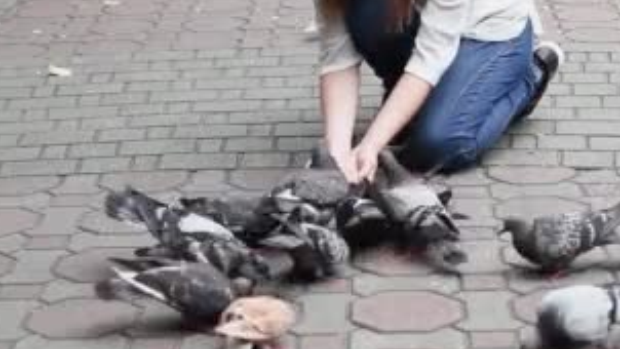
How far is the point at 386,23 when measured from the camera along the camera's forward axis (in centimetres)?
550

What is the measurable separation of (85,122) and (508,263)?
2.40 m

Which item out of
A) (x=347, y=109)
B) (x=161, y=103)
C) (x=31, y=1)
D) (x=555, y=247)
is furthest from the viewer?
(x=31, y=1)

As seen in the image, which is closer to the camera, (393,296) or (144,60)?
(393,296)

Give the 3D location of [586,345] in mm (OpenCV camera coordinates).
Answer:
(773, 480, 3923)

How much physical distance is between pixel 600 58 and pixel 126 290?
3388mm

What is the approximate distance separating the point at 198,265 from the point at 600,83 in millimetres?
2940

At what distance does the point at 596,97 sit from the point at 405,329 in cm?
246

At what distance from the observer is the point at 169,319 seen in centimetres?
445

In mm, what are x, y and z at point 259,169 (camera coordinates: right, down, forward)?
(-203, -21, 5721)

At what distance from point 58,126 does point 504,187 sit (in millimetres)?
2099

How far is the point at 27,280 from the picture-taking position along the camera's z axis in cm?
479

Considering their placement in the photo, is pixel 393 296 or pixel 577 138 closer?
pixel 393 296

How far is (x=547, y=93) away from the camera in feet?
21.3

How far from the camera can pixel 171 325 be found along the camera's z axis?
4.40 meters

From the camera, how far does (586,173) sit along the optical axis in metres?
5.51

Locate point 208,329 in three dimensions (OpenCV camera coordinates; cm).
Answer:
(-31, 47, 434)

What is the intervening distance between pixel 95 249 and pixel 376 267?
1.02m

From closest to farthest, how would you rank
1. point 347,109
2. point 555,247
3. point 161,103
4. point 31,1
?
1. point 555,247
2. point 347,109
3. point 161,103
4. point 31,1

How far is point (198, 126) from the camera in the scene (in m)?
6.23

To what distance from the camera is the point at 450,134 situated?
544cm

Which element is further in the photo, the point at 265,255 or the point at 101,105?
the point at 101,105

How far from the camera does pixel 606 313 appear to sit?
390 cm
